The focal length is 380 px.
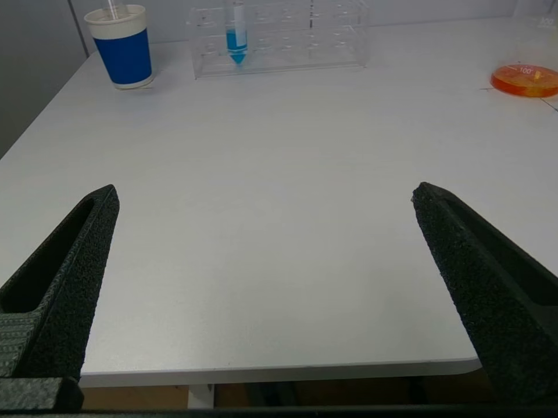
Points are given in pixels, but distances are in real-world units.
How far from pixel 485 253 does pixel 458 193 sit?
251mm

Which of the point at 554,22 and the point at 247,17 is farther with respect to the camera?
the point at 247,17

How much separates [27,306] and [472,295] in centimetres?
10.2

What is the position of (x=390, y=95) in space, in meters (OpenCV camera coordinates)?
(0.130, -0.135, 0.457)

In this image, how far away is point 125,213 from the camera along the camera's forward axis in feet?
1.016

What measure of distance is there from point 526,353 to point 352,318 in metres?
0.164

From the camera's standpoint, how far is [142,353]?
8.59 inches

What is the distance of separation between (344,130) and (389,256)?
17.2 centimetres

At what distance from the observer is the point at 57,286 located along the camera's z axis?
0.076 m

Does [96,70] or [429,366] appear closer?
[429,366]

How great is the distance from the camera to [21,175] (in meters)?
0.356

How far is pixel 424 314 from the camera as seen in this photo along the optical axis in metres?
0.239

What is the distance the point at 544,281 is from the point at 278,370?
0.527 ft

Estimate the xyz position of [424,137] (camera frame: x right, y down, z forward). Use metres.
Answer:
(0.142, -0.071, 0.385)

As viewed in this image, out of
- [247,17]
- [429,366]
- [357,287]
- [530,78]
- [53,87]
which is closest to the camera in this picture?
[429,366]

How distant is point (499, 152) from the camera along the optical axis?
0.363 meters

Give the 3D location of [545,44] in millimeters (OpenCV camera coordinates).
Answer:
(277, -173, 419)

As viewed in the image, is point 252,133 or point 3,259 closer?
point 3,259

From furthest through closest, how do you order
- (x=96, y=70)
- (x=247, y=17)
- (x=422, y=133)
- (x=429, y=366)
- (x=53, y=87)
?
(x=53, y=87)
(x=96, y=70)
(x=247, y=17)
(x=422, y=133)
(x=429, y=366)

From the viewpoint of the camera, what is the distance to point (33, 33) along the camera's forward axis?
66.3 centimetres

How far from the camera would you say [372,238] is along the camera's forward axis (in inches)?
11.27

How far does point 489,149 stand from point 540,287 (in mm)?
323

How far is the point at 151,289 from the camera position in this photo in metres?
0.252
